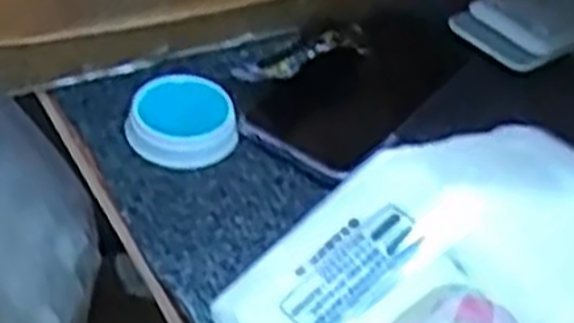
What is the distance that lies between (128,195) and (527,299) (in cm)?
20.6

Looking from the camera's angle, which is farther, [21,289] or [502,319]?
[21,289]

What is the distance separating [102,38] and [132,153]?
7.1 centimetres

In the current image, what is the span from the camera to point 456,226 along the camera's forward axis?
0.494 meters

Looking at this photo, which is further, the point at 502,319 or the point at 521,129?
the point at 521,129

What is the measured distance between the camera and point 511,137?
538 mm

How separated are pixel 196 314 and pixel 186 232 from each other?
0.175 feet

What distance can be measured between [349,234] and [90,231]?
410mm

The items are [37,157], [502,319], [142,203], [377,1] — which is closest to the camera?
[502,319]

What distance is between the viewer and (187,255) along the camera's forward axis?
510 millimetres

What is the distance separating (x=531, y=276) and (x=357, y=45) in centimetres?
19.3

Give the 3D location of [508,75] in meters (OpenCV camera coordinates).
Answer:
(0.132, -0.051, 0.614)

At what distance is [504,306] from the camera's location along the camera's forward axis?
1.555 ft

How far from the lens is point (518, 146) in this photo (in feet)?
1.753

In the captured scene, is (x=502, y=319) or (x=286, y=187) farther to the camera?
(x=286, y=187)

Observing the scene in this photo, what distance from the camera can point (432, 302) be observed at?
475 mm

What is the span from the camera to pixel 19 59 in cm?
56.2

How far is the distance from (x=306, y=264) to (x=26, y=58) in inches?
8.13

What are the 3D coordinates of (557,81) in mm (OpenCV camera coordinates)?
(164, -49, 626)

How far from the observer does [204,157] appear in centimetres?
55.5

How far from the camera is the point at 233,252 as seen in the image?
51.3 cm

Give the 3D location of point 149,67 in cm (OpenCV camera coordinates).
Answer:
(-8.3, -5.6, 60.7)

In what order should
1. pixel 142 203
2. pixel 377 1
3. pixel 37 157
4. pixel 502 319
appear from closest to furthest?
pixel 502 319 → pixel 142 203 → pixel 377 1 → pixel 37 157
